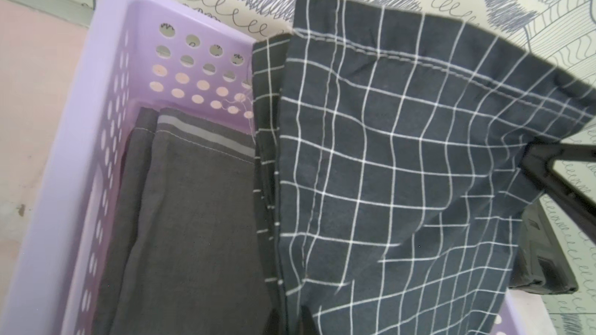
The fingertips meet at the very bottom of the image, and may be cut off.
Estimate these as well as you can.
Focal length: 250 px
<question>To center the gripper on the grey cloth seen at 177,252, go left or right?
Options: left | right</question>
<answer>left</answer>
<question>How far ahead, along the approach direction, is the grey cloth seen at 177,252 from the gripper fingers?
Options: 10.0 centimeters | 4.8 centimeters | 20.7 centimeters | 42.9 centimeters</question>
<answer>4.8 centimeters</answer>
